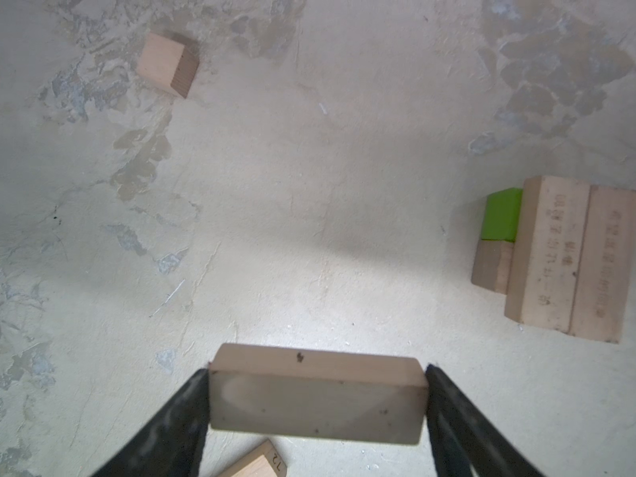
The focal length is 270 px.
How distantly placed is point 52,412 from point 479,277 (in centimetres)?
34.1

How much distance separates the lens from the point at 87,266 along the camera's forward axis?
0.21m

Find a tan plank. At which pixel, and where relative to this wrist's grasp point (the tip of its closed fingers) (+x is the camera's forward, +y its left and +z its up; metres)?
[316, 408], offset (-0.002, -0.001, -0.005)

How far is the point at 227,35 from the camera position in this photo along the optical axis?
20.3cm

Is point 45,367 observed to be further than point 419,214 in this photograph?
Yes

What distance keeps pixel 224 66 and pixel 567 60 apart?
0.24 m

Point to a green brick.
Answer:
(501, 215)

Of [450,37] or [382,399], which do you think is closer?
[382,399]

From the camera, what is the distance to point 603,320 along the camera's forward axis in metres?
0.14

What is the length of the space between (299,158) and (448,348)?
165mm

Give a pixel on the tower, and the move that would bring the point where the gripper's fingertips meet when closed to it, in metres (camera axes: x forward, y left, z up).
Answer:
(572, 255), offset (0.045, -0.133, 0.041)

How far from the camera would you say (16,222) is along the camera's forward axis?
22.2cm

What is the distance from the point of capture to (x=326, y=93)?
7.72 inches

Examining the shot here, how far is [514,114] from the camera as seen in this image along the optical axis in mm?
184

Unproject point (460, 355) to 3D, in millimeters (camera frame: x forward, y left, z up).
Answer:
(188, -99, -76)

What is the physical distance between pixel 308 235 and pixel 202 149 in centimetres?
10.3

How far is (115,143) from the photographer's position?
0.698 feet

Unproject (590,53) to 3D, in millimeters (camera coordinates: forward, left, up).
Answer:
(179, -183, 116)

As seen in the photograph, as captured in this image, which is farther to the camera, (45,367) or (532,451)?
(45,367)

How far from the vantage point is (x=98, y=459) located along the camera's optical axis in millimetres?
215
